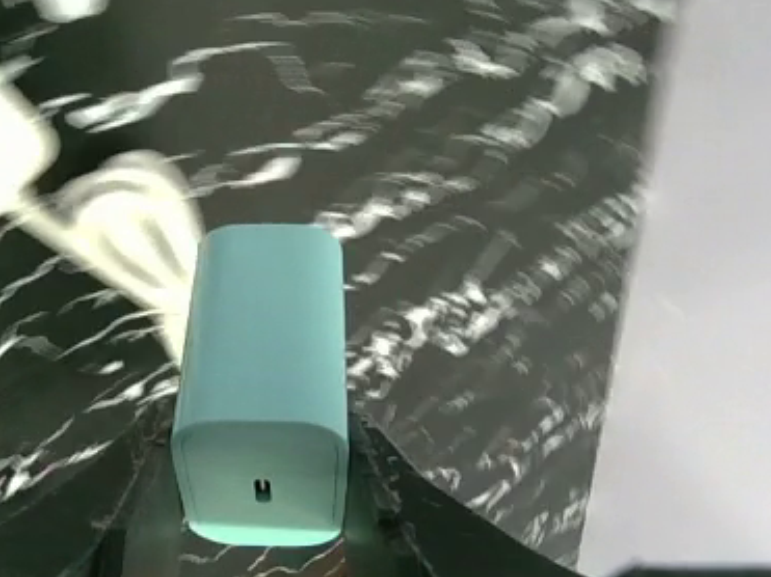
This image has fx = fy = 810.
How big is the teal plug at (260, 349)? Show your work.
Actual size ~ 5.6 cm
Endpoints: (260, 225), (260, 544)
Apparent size = 544 - 225 = 319 px
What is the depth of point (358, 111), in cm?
41.5
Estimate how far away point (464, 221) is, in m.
0.51
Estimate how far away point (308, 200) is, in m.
0.42
